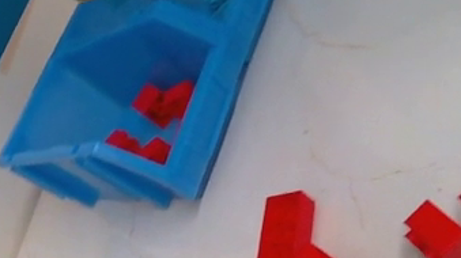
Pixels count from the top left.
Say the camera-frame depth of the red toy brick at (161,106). 569 millimetres.
